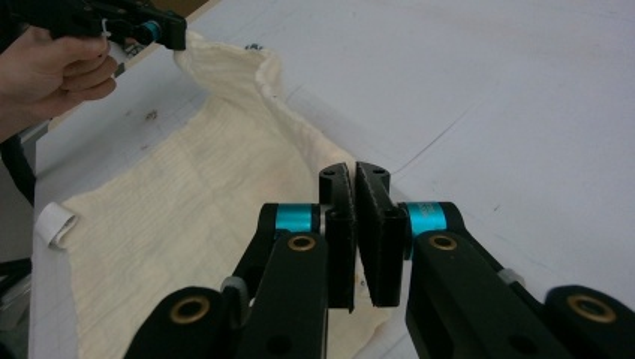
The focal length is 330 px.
The camera sees the cloth located at (x=186, y=196) at a depth of twenty-eight centimetres.
From pixel (x=512, y=178) to the cloth located at (x=186, y=196) it is twenty-four centimetres.
The Euclidean distance from pixel (x=562, y=284) to pixel (x=253, y=229) measures eighteen centimetres.
In terms of distance to the camera, between pixel (x=72, y=290) and pixel (x=536, y=216) the larger belongs to pixel (x=72, y=290).
Straight-line distance, pixel (x=384, y=157) to pixel (x=527, y=190): nine centimetres.
The camera is separated from pixel (x=562, y=284) by fifteen centimetres.
From where the picture was taken, pixel (x=384, y=157) is about twenty-three centimetres away.
Of pixel (x=512, y=178) and pixel (x=253, y=229), the lower depth value goes to pixel (x=512, y=178).
